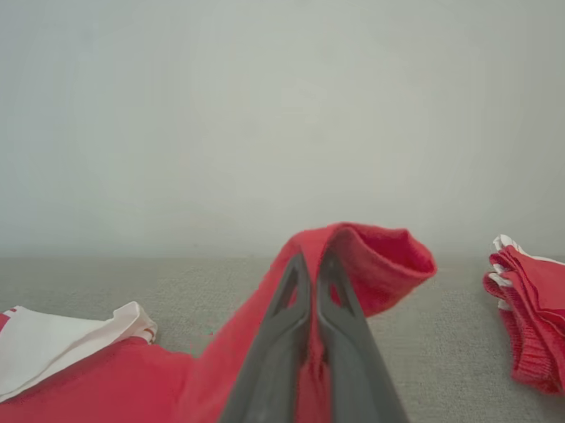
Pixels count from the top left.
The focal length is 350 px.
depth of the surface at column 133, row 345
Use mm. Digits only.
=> 273
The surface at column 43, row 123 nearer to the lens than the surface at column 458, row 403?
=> No
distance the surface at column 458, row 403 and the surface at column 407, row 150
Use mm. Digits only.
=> 335
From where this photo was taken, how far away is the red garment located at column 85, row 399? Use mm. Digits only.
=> 235
